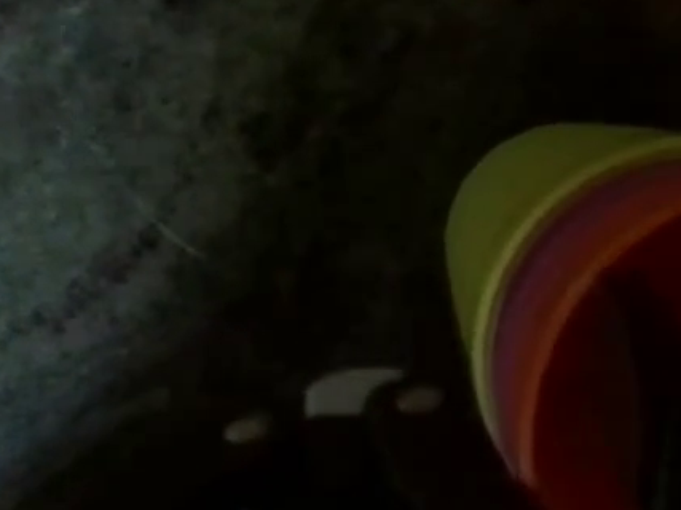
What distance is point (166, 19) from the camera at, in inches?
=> 10.6 in
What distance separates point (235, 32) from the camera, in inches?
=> 10.7 in
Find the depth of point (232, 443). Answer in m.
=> 0.117 m
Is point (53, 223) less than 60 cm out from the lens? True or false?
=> true
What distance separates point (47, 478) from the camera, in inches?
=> 11.7 in
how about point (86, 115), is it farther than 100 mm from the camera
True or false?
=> true
